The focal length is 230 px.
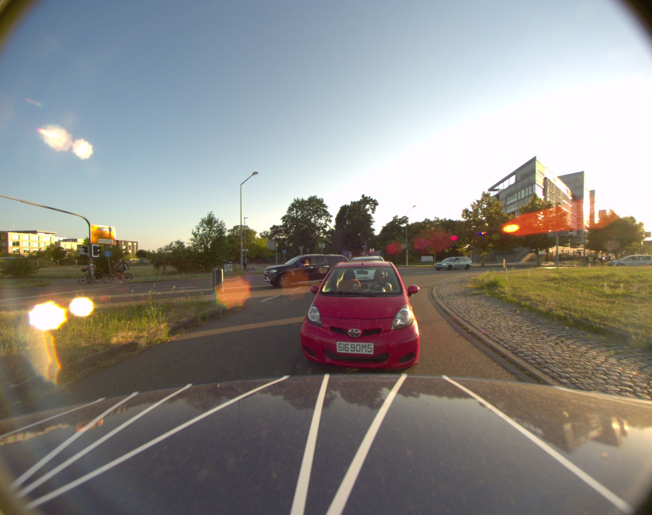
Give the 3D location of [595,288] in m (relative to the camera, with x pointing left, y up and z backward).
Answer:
(-10.15, -1.07, -8.66)

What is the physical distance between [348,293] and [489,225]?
47368 millimetres

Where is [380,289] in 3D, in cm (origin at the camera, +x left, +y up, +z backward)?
(-102, -57, -443)

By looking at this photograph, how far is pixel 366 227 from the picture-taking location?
157 ft

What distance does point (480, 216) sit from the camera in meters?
43.7

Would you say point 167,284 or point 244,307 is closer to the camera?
point 244,307

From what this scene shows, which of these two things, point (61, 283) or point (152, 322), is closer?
point (152, 322)

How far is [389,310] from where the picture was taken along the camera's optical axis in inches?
125

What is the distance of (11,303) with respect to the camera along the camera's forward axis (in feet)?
33.2

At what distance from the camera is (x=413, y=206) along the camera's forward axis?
38454 mm

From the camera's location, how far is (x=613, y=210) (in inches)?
1982

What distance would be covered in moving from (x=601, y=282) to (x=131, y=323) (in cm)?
1698

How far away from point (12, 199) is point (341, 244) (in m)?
44.6

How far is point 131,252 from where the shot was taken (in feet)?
86.1

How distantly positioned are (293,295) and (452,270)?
21057mm

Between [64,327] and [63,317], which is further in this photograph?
[63,317]

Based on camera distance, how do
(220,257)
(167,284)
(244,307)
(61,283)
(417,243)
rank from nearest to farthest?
(244,307) → (167,284) → (61,283) → (220,257) → (417,243)

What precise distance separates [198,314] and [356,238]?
47.0 metres

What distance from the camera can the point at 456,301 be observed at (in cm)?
753

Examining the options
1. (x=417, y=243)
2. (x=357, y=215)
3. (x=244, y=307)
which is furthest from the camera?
(x=417, y=243)

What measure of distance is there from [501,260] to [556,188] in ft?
146

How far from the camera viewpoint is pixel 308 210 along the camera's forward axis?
6490cm

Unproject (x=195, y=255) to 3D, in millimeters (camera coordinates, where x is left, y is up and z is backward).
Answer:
(15846, 580, -27450)
